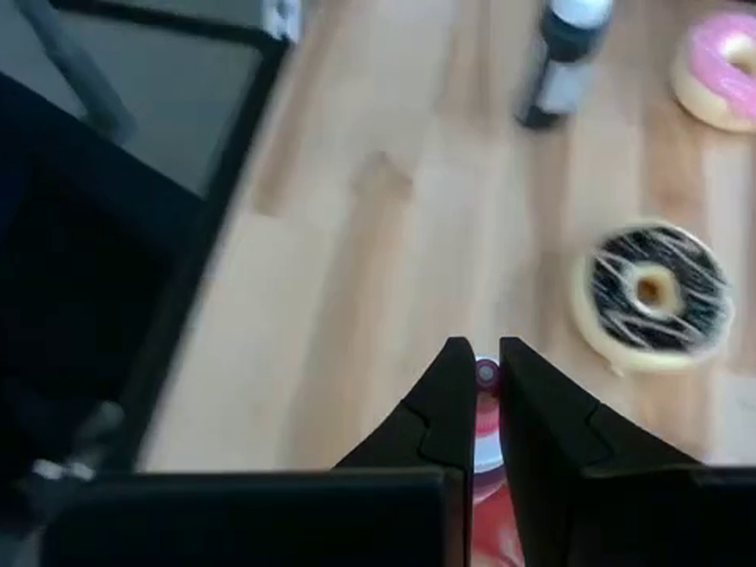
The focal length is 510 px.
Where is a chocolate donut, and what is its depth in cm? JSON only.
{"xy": [654, 307], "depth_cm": 25.6}
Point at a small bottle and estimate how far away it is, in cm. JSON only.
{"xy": [555, 88], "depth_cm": 28.3}
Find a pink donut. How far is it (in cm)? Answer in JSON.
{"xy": [744, 57], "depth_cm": 32.1}
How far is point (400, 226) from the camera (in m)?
0.292
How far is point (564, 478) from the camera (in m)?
0.063
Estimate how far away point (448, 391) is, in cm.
7.9
